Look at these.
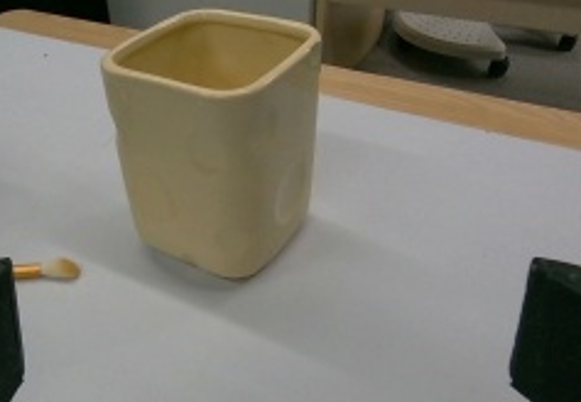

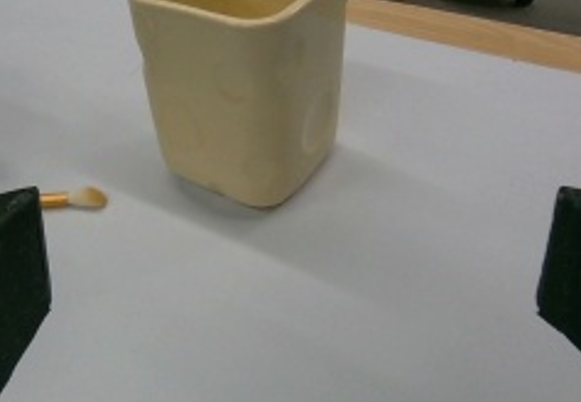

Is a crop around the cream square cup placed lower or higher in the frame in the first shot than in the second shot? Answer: Lower.
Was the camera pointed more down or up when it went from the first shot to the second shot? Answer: Down.
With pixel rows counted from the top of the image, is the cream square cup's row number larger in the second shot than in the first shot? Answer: No.
